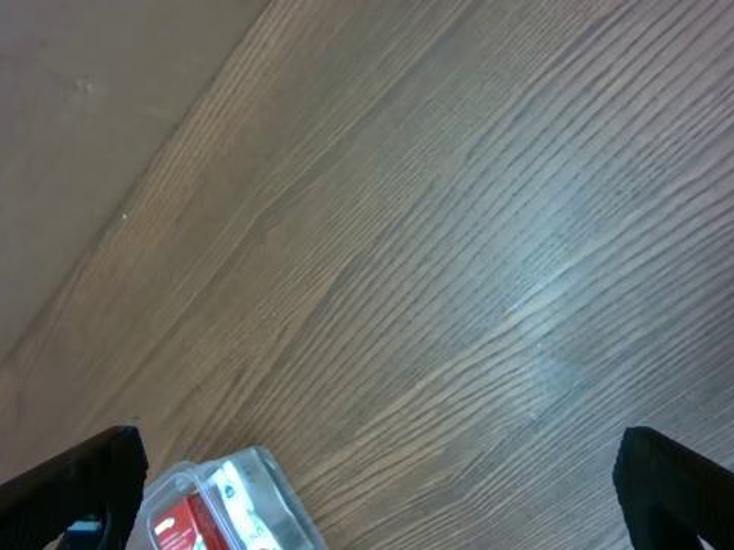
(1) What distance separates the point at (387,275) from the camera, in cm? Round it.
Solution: 43 cm.
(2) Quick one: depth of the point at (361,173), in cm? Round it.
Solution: 44 cm.
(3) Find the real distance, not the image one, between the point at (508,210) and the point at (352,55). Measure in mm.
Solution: 199 mm.
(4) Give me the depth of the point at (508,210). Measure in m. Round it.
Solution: 0.38 m.
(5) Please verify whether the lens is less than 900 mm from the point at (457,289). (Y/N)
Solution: Y.
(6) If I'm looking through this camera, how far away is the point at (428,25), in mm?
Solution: 408 mm.
